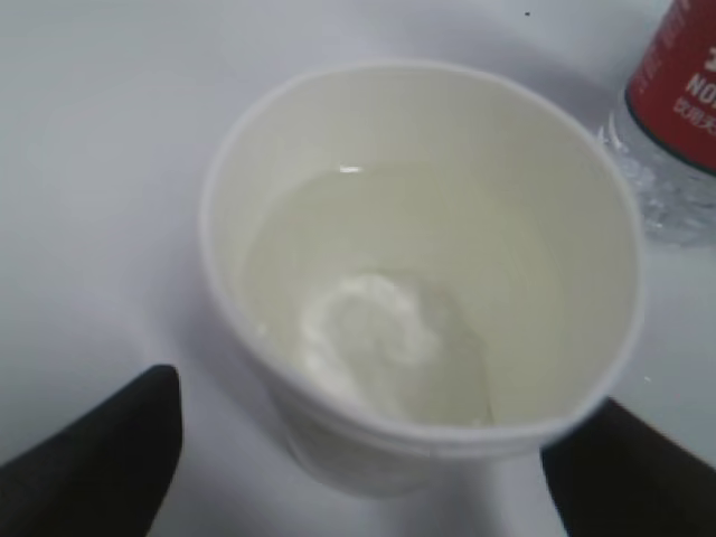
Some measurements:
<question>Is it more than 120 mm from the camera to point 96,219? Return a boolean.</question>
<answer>true</answer>
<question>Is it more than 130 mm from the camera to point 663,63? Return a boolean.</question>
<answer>true</answer>
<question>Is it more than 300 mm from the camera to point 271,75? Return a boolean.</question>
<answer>false</answer>
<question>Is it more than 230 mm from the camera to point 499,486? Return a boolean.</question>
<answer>false</answer>
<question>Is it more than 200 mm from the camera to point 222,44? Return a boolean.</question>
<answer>true</answer>
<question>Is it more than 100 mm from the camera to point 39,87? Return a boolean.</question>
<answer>true</answer>
